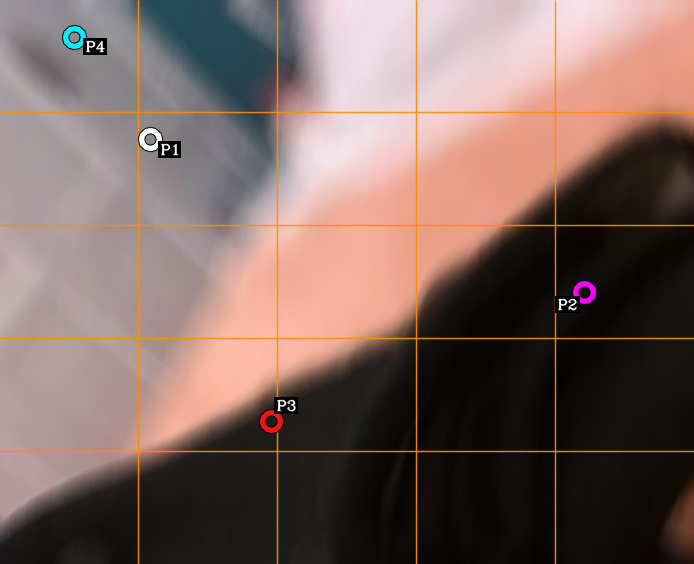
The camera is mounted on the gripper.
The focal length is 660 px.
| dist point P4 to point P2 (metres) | 2.02 |
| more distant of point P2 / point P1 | point P1 |
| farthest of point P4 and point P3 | point P4 |
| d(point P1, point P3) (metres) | 1.82 |
